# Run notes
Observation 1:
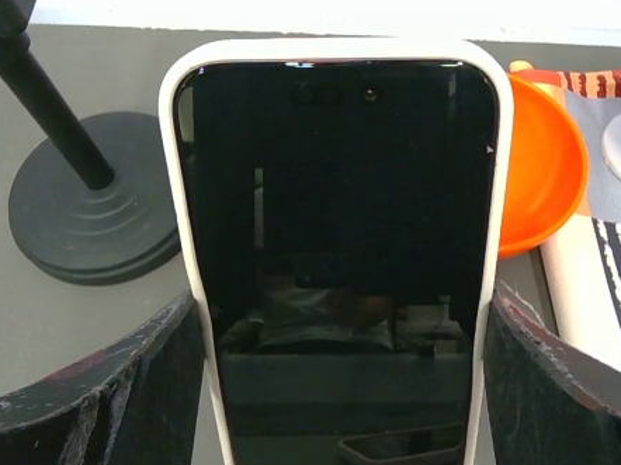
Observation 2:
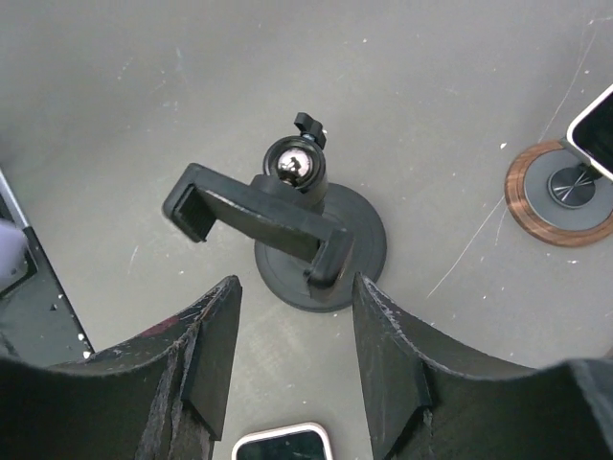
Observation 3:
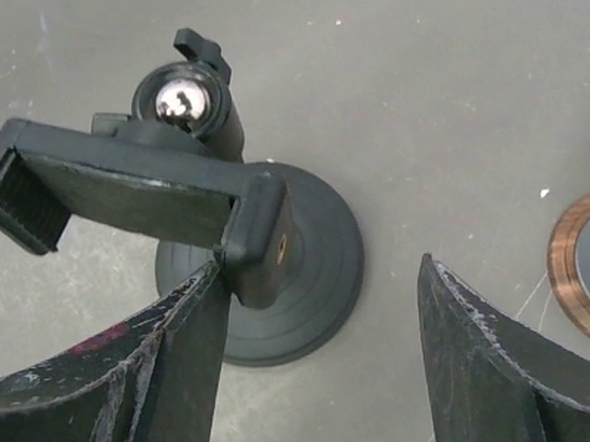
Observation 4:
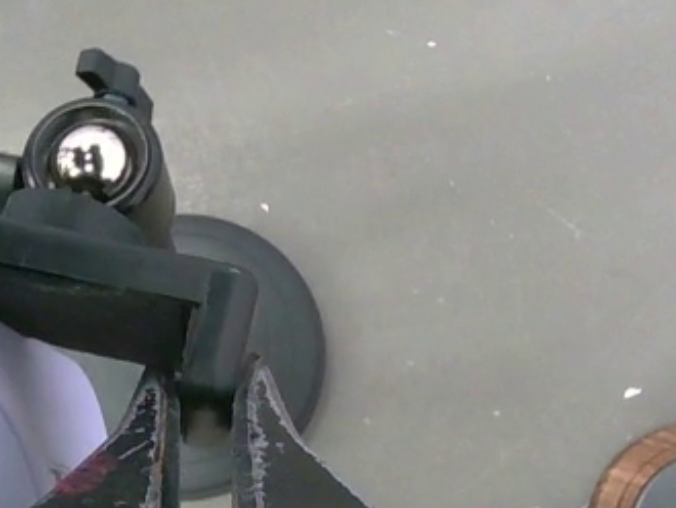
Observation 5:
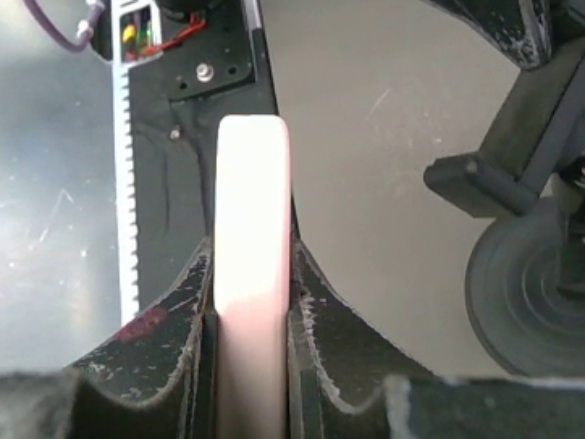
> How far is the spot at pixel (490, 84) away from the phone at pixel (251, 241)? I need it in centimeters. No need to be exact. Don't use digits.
thirty-six centimetres
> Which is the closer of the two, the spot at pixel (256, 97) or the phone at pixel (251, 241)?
the phone at pixel (251, 241)
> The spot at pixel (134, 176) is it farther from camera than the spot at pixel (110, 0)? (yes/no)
no
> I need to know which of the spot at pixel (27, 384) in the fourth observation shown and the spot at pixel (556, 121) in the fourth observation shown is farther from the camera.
the spot at pixel (556, 121) in the fourth observation shown
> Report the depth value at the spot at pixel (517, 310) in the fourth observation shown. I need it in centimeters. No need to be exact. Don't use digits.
thirty-three centimetres
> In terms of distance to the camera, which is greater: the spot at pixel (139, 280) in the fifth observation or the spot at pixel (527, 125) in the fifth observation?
the spot at pixel (139, 280) in the fifth observation
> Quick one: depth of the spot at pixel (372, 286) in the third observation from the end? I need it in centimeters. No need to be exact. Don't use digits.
thirty-one centimetres
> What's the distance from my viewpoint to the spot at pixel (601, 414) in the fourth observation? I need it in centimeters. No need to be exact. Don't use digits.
thirty-two centimetres
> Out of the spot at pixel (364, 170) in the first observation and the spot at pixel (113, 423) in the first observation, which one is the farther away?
the spot at pixel (364, 170) in the first observation
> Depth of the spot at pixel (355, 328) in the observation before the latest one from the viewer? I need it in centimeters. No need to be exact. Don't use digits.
thirty-two centimetres
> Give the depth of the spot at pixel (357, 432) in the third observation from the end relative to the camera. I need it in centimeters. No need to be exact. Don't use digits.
twenty-nine centimetres
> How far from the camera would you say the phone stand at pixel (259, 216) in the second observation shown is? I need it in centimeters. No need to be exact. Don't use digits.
fourteen centimetres
